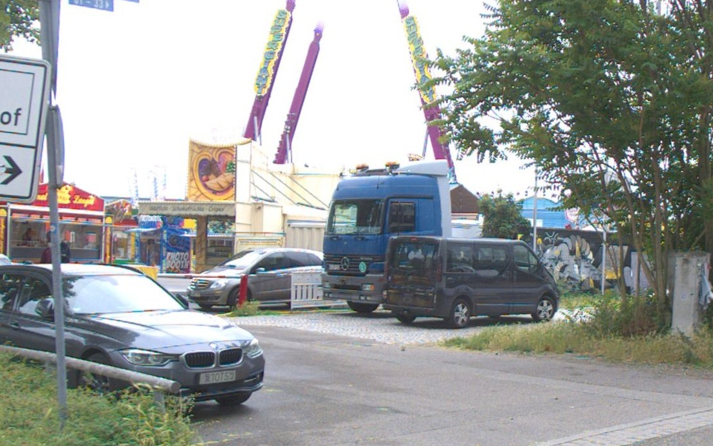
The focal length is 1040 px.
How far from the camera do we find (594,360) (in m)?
15.4

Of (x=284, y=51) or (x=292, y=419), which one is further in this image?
(x=284, y=51)

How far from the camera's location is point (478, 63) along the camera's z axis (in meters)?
15.8

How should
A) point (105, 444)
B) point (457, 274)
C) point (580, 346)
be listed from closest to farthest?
point (105, 444)
point (580, 346)
point (457, 274)

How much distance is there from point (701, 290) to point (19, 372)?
34.3 ft

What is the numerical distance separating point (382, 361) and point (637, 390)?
446 cm

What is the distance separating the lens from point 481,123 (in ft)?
55.8

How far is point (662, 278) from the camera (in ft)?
54.8

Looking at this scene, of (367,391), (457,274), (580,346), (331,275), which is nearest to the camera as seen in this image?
(367,391)

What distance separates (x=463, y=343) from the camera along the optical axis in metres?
18.7

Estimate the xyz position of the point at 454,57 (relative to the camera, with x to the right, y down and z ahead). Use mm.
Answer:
(1577, -2533, 16863)

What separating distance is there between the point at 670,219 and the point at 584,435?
34.5 feet

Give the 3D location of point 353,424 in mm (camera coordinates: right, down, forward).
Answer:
(-28, 1882, 10217)

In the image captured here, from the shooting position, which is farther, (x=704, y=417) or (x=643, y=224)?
(x=643, y=224)

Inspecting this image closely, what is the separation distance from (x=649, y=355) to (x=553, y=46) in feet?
19.5

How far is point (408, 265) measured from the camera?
2339 centimetres

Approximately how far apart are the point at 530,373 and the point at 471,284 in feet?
29.1

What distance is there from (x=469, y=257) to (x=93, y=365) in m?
16.9

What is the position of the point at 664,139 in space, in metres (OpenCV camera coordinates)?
(4.84, -1.26, 16.14)

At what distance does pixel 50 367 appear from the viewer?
9.62 metres

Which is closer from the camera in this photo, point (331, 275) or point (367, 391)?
point (367, 391)

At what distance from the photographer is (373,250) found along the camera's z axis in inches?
998

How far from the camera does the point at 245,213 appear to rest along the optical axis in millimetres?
34298
